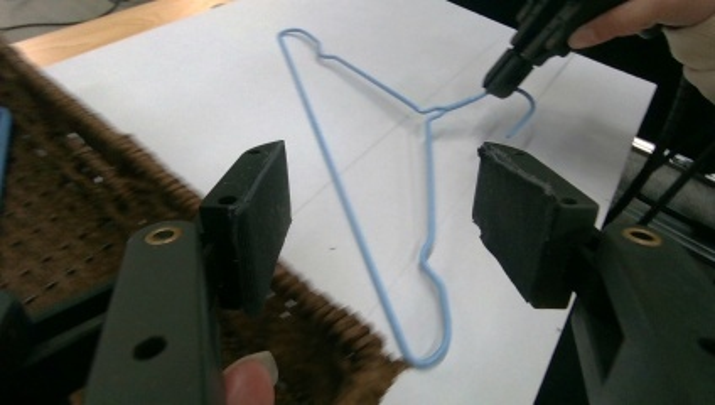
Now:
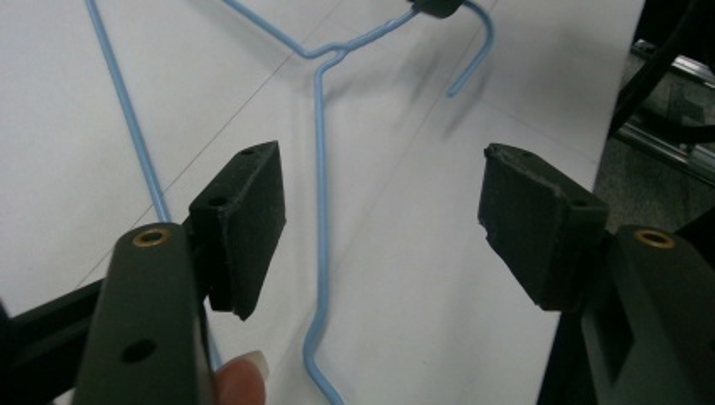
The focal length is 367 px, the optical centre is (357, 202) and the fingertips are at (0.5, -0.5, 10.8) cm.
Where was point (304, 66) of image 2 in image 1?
[416, 120]
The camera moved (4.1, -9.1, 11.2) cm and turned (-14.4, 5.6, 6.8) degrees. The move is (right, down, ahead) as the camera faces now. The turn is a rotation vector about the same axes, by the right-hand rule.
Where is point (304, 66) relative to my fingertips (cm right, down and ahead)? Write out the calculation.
Match in image 1: (416, 120)
Lens distortion: small
With the camera's turn undone = (416, 120) rotated by (14.4, -5.6, -6.8) degrees = (367, 12)
Parallax in x = 367 - 304 = 63 px
Pixels from centre = 367 - 357 = 10 px
Depth = (focal length · move right - pixels from centre · move ahead) / parallax = (367 · 4.1 - 10 · 11.2) / 63 = (1504.7 - 112) / 63 = 1392.7 / 63 = 22.1 cm
Right of the camera = (x - centre x) · depth / focal length = (304 - 357) · 22.1 / 367 = -3.2 cm
Down from the camera = (y - centre y) · depth / focal length = (66 - 202) · 22.1 / 367 = -8.2 cm
From the fingertips = (right, down, depth) - fingertips = (-3.2, -8.2, 22.1) - (0.5, -0.5, 10.8) = (-3.7, -7.7, 11.3) cm
Between the fingers? no
